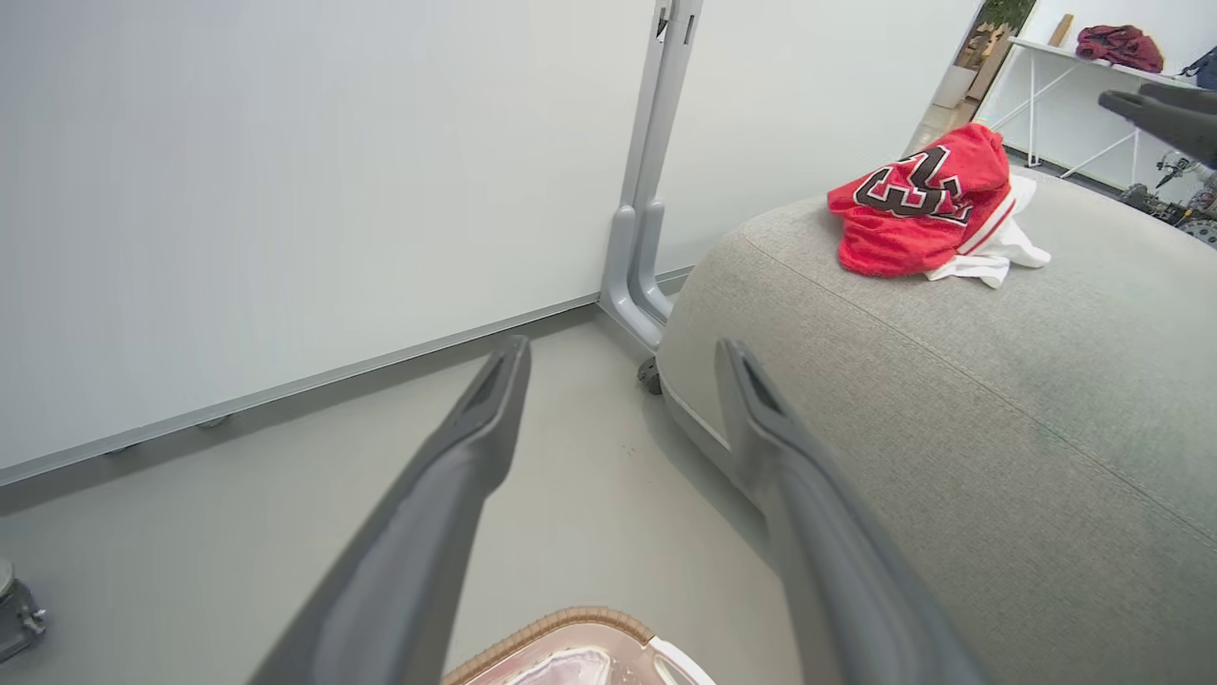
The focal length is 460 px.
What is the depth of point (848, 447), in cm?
41.6
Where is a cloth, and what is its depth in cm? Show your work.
Pixel: (927, 207)
Edge pixels: (844, 230), (1011, 187)
Size in pixels = √((1011 - 844)² + (230 - 187)²) = 172 px
True size ≈ 15.2 cm
Distance = focal length · true size / size in pixels = 460 · 15.2 / 172 = 40.7 cm
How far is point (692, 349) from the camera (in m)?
0.544
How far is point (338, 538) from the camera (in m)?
0.482
